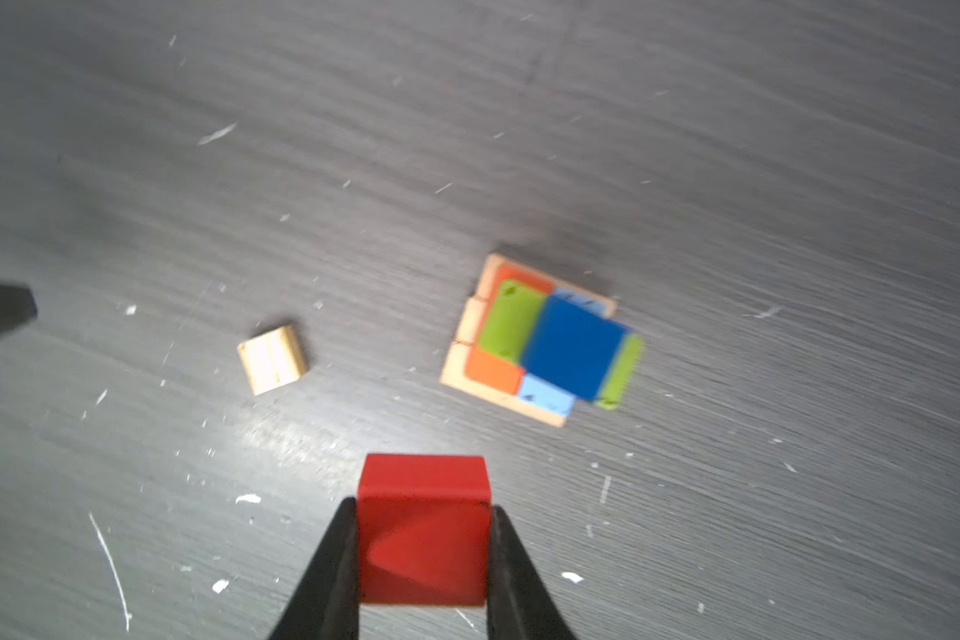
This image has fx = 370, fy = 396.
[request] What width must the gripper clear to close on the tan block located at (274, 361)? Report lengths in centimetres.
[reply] 3.4cm
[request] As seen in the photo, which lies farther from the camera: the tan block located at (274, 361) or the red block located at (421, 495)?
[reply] the tan block
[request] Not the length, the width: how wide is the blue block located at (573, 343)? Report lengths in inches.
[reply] 1.2in
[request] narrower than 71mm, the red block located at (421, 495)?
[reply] yes
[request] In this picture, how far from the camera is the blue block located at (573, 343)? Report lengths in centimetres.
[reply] 13.9cm
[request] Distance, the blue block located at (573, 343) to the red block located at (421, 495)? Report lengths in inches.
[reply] 3.3in
